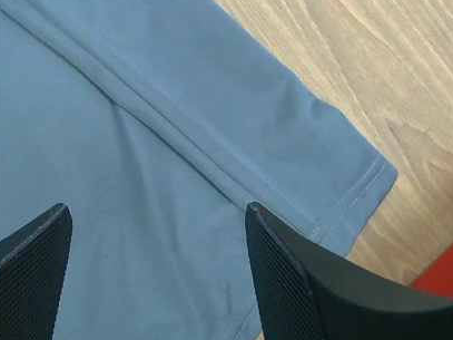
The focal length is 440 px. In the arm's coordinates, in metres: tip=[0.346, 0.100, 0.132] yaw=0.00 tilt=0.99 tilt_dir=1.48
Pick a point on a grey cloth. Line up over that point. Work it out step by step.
Grey cloth: pixel (18, 59)
Going straight down, the gripper lands at: (137, 211)
Gap right in the image ≈ -0.071 m
Gap up in the image ≈ 0.092 m
Image right, in the arm's axes = (cos(yaw), sin(yaw)) = (cos(0.00), sin(0.00)) = (1.000, 0.000)
Image up, in the arm's axes = (-sin(yaw), cos(yaw)) = (0.000, 1.000)
Move = gap right × image right + gap up × image up = -0.071 × (1.000, 0.000) + 0.092 × (0.000, 1.000) = (-0.071, 0.092) m
Target = tip + move = (0.346, 0.100) + (-0.071, 0.092) = (0.275, 0.192) m
Distance to move = √((-0.071)² + 0.092²) = 0.116 m
Lined up before the move (within 0.02 m)? 0.116 ≥ 0.02, so no
